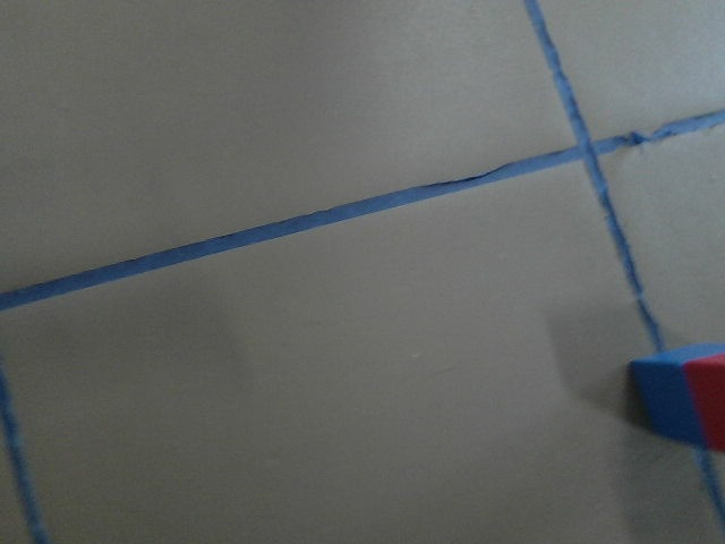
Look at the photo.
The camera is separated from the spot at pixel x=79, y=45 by 34.1 cm.
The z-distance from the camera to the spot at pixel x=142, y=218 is 32.9 cm.
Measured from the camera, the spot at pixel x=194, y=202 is 33.3 cm away.
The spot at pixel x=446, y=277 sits 33.8 cm from the camera.
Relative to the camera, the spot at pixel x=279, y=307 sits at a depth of 32.8 cm.
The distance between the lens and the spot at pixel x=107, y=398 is 31.4 cm.
